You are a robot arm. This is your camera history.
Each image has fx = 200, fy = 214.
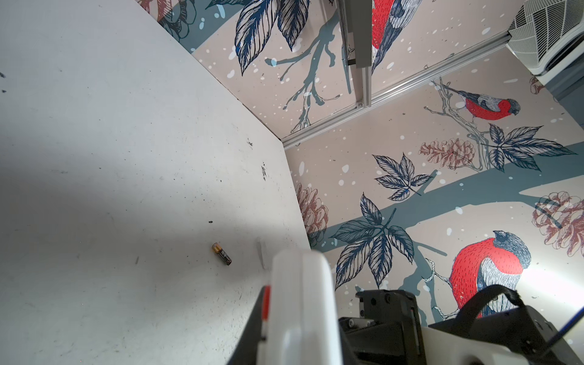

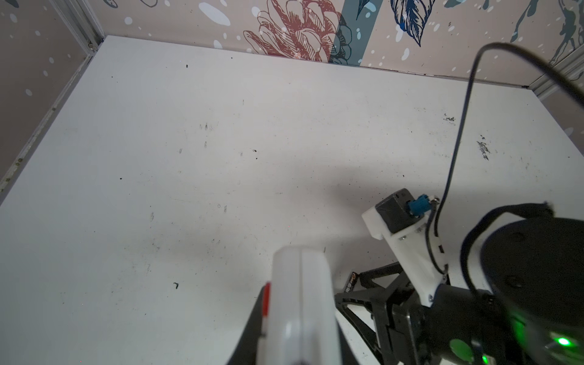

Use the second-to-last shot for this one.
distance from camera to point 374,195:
83 cm
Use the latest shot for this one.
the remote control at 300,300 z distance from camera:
6 cm
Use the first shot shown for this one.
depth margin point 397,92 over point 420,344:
71 cm
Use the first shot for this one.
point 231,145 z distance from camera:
51 cm
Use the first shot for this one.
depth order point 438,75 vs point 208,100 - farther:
point 438,75
